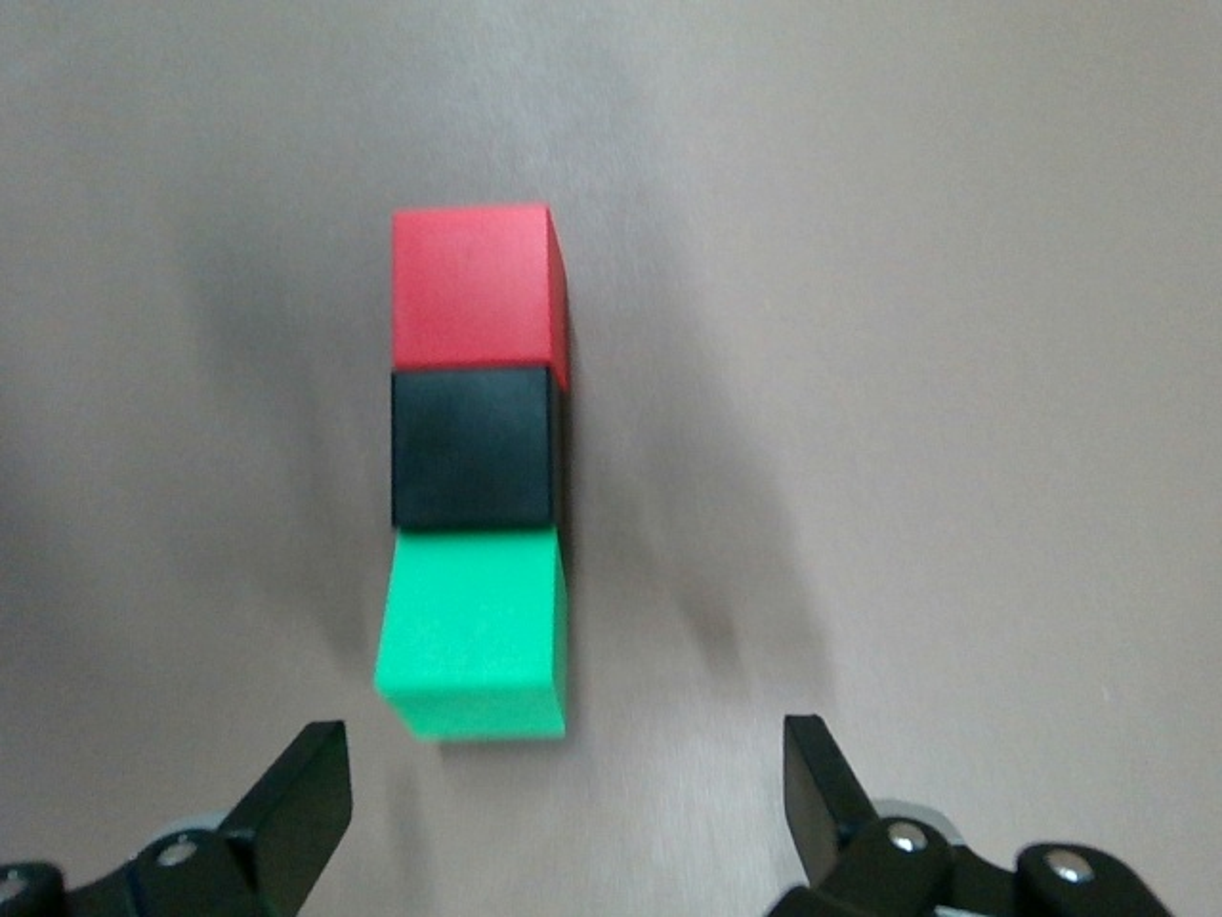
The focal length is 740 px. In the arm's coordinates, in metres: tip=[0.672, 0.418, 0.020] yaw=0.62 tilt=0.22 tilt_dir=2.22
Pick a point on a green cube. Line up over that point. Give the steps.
Green cube: pixel (472, 658)
Going straight down, the gripper lands at: (566, 730)
Error right in the image ≈ -0.016 m
Error up in the image ≈ 0.020 m
Image right, in the arm's axes = (cos(yaw), sin(yaw)) = (cos(0.62), sin(0.62)) = (0.814, 0.581)
Image up, in the arm's axes = (-sin(yaw), cos(yaw)) = (-0.581, 0.814)
Move = error right × image right + error up × image up = -0.016 × (0.814, 0.581) + 0.020 × (-0.581, 0.814) = (-0.025, 0.007) m
Goal = tip + move = (0.672, 0.418) + (-0.025, 0.007) = (0.647, 0.425) m
Distance to move = √((-0.025)² + 0.007²) = 0.026 m
Already lined up (within 0.02 m)? 0.026 ≥ 0.02, so no
